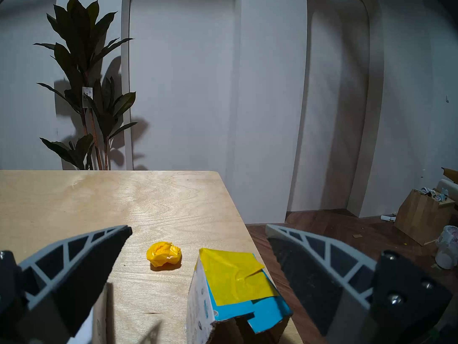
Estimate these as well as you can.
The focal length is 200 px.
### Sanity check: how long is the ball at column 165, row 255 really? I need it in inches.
About 1.4 inches

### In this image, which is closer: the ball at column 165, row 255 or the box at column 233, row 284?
The box

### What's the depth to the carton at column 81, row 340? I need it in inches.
About 3.6 inches

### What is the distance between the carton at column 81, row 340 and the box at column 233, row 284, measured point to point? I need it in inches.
About 3.6 inches

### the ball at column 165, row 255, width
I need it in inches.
About 1.0 inches

